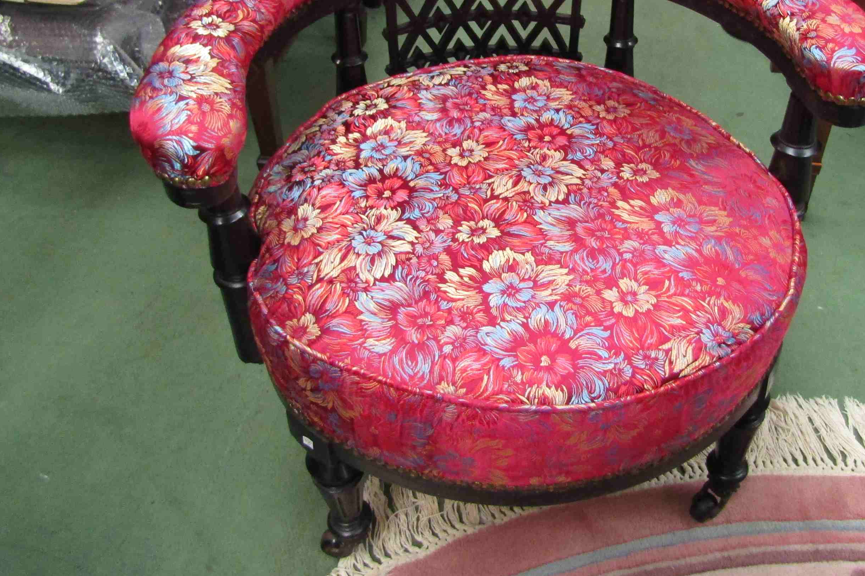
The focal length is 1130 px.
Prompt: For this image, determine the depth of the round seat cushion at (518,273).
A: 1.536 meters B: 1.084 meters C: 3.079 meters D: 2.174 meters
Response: B

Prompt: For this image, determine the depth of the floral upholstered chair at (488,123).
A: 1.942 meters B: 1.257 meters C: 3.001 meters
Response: B

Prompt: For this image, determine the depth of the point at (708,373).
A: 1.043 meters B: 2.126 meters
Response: A

